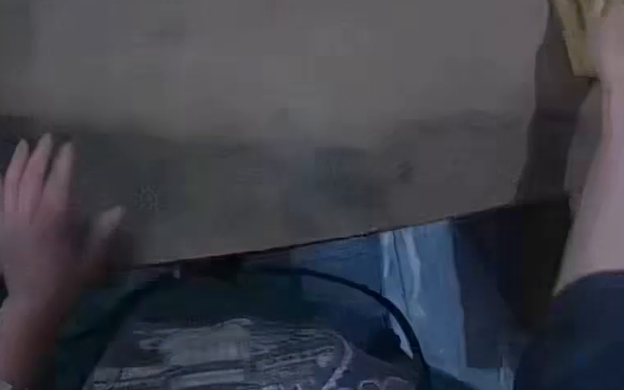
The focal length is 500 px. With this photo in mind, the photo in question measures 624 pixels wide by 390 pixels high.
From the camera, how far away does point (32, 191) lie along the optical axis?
0.362 metres

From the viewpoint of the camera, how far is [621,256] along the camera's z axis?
1.145 ft

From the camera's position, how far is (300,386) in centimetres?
24.6

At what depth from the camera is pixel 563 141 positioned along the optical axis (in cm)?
50.1

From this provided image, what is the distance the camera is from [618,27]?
413 millimetres

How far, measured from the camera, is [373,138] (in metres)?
0.471

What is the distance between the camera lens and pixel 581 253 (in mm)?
371

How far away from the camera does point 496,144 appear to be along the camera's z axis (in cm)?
49.0
